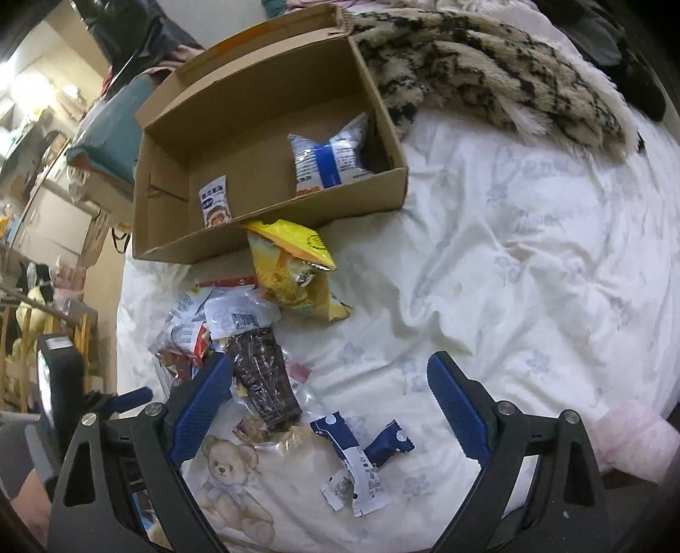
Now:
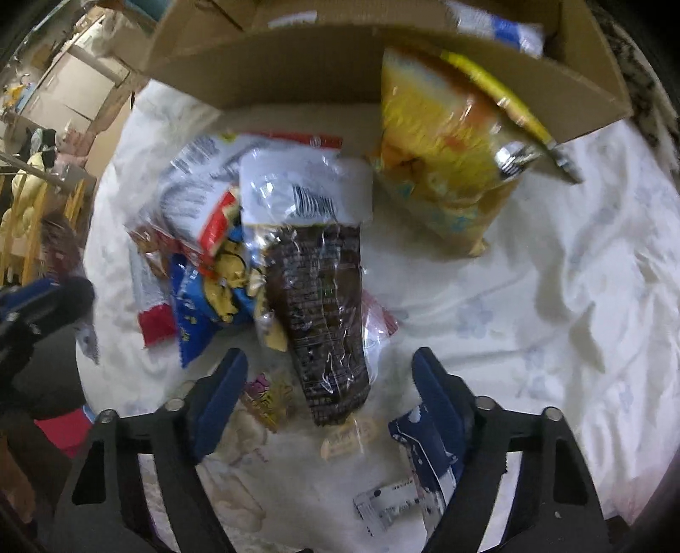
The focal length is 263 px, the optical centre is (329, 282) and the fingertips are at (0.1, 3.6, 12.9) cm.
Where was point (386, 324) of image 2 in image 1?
[301, 372]
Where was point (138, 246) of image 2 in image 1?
[160, 362]
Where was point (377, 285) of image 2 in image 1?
[292, 352]
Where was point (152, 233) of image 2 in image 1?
[169, 354]
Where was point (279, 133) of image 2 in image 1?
[222, 280]
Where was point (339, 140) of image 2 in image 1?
[253, 278]
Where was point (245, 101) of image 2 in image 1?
[201, 258]
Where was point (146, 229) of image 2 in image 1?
[165, 352]
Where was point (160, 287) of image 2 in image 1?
[178, 383]
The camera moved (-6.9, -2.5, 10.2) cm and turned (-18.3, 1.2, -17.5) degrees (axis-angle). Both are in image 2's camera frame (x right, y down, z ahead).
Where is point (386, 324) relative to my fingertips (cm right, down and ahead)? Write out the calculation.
In image 1: (301, 372)
Lens distortion: small
Without the rotation = (301, 372) rotated by (18.3, -1.2, 17.5) degrees = (285, 273)
Parallax in x = 285 - 386 = -101 px
Pixels from centre = 285 - 329 = -44 px
Depth = (focal length · move right - pixels from centre · move ahead) / parallax = (263 · (-6.9) - (-44) · 10.2) / (-101) = (-1814.7 - (-448.8)) / (-101) = -1365.9 / (-101) = 13.5 cm
Right of the camera = (x - centre x) · depth / focal length = (386 - 329) · 13.5 / 263 = 2.9 cm
Down from the camera = (y - centre y) · depth / focal length = (324 - 282) · 13.5 / 263 = 2.2 cm
Offset = (right, down, depth) - fingertips = (2.9, 2.2, 13.5) - (0.1, 3.6, 12.9) = (2.8, -1.4, 0.6) cm
Between the fingers? maybe
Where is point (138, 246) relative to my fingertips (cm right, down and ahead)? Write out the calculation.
In image 1: (160, 362)
Lens distortion: too large to triangulate
Estimated depth ≈ 14.3 cm
Right of the camera ≈ -13.1 cm
Down from the camera ≈ -2.5 cm
Offset = (right, down, depth) - fingertips = (-13.1, -2.5, 14.3) - (0.1, 3.6, 12.9) = (-13.2, -6.1, 1.4) cm
Between the fingers? no
